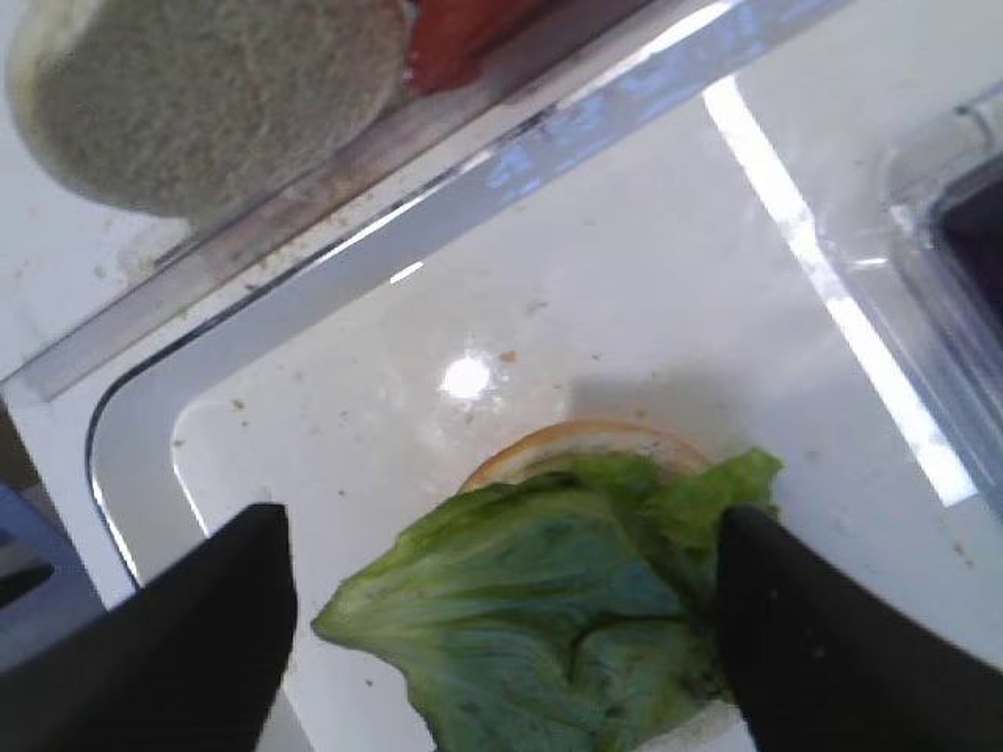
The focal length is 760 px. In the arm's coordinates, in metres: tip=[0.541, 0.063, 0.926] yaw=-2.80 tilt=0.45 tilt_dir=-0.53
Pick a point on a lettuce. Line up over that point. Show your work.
Lettuce: at (538, 610)
Going straight down, the gripper lands at: (574, 490)
Error right in the image ≈ -0.007 m
Error up in the image ≈ -0.025 m
Image right, in the arm's axes = (cos(yaw), sin(yaw)) = (cos(-2.80), sin(-2.80)) = (-0.942, -0.335)
Image up, in the arm's axes = (-sin(yaw), cos(yaw)) = (0.335, -0.942)
Move = error right × image right + error up × image up = -0.007 × (-0.942, -0.335) + (-0.025) × (0.335, -0.942) = (-0.002, 0.026) m
Target = tip + move = (0.541, 0.063) + (-0.002, 0.026) = (0.539, 0.089) m
Distance to move = √((-0.002)² + 0.026²) = 0.026 m
Lined up to begin with (within 0.02 m)? 0.026 ≥ 0.02, so no
